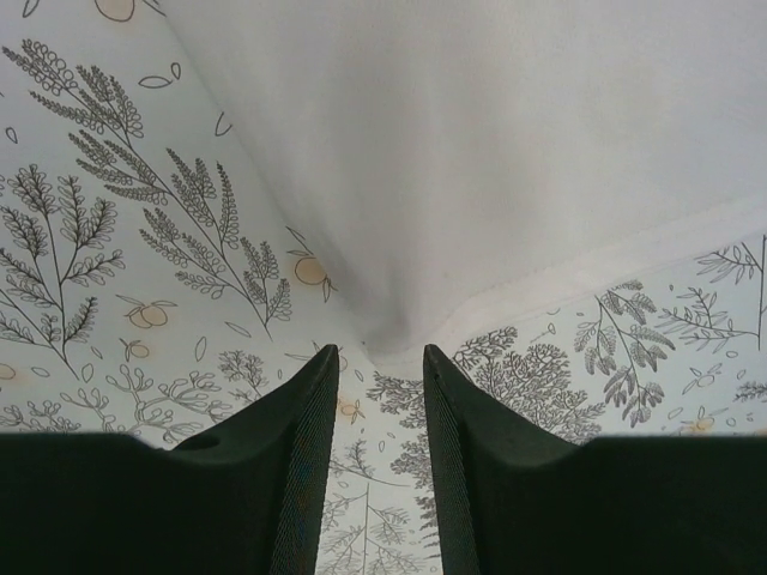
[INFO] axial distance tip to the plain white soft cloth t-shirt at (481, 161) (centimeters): 4
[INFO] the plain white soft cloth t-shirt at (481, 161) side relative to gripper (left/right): right
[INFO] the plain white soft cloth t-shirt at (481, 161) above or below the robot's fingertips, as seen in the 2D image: above
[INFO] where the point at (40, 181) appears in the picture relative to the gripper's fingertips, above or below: above
